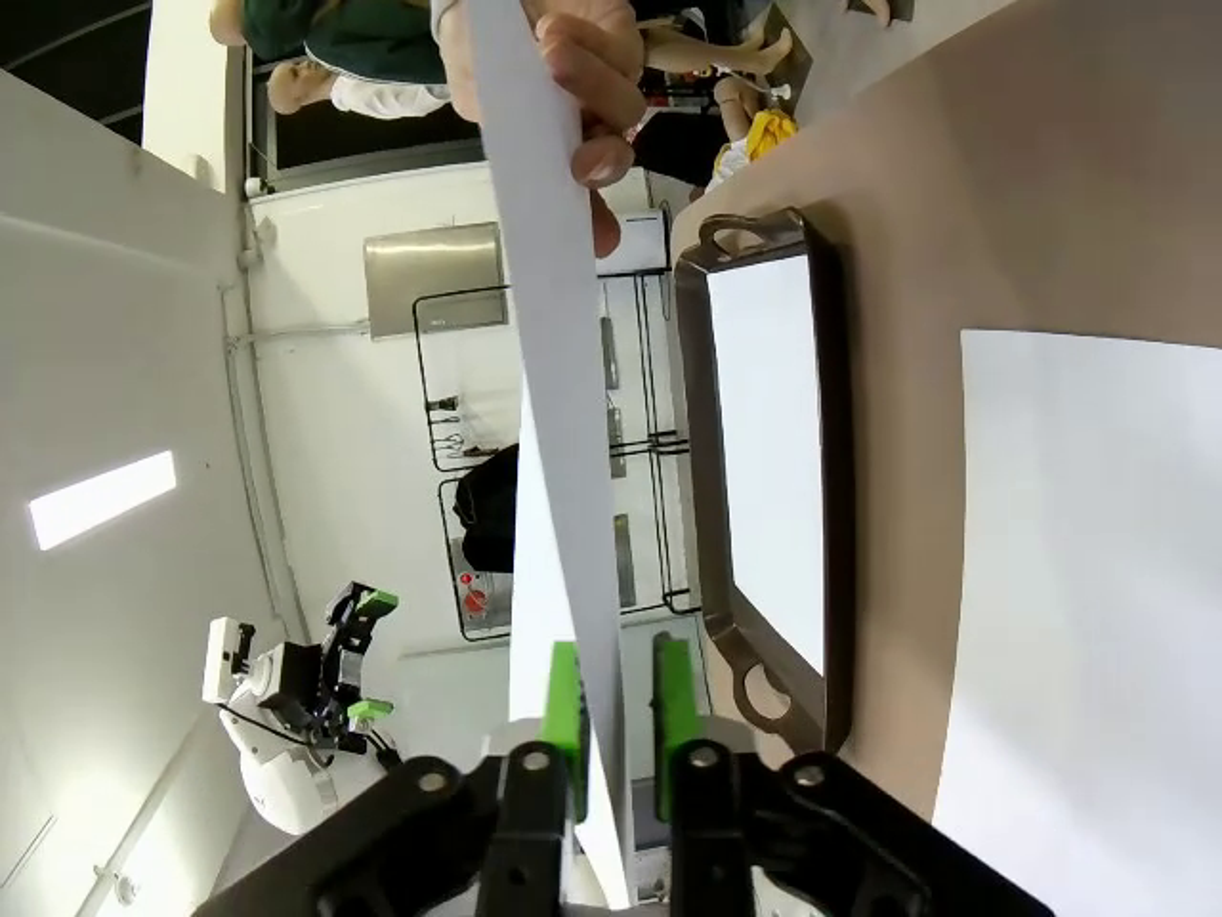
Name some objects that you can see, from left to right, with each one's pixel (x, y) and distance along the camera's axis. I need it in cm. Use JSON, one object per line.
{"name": "rectangular ceiling light", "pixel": [58, 516], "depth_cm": 183.5}
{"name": "stainless steel panel", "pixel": [400, 270], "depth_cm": 386.4}
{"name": "black wire rack", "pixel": [449, 453], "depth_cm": 415.2}
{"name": "black bag", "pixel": [484, 503], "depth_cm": 405.6}
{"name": "stainless steel panel", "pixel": [617, 463], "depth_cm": 436.0}
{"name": "white paper sheet", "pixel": [762, 321], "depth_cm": 49.5}
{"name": "yellow cloth", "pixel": [772, 127], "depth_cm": 193.1}
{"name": "brown serving tray", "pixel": [776, 690], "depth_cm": 57.2}
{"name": "white paper sheet", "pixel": [1083, 749], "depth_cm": 22.1}

